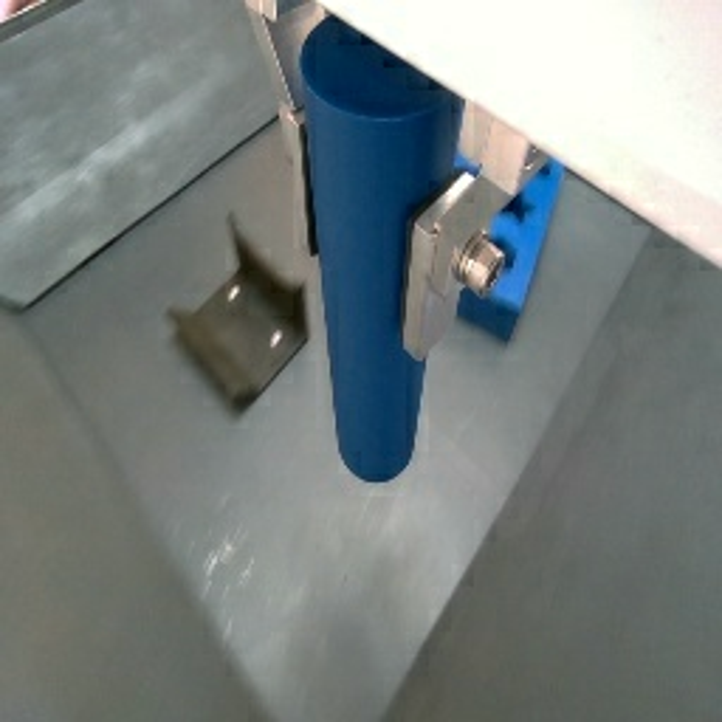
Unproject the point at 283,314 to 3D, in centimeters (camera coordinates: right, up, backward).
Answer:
(-8.1, 4.1, -51.5)

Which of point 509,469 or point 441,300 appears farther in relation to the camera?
point 509,469

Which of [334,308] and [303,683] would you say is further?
[303,683]

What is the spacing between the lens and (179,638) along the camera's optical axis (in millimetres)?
355

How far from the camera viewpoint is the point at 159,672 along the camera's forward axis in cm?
32.9

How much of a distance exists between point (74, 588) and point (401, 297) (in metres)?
0.343

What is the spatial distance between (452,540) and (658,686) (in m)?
0.188

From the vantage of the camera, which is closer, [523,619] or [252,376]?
[523,619]

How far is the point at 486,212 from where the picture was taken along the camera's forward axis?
10.5 centimetres

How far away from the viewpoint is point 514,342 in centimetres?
51.7

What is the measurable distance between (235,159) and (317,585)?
0.474 meters

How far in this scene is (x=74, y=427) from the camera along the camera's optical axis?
447 mm

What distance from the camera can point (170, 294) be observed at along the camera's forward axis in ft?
1.786

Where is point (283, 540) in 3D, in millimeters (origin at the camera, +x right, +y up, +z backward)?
(-67, -129, -421)

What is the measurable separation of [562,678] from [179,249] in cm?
53.8

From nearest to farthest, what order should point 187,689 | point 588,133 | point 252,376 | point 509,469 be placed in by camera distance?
point 588,133, point 187,689, point 509,469, point 252,376

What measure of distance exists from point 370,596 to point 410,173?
35.6 centimetres

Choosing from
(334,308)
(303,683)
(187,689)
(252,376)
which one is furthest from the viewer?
(252,376)

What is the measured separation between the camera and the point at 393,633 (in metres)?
0.387

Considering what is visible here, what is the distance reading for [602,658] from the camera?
11.07 inches

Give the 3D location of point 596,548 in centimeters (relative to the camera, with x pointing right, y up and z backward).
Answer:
(18.6, -10.8, -33.4)

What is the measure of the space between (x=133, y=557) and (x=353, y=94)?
38.5cm

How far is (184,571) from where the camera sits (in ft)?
1.338
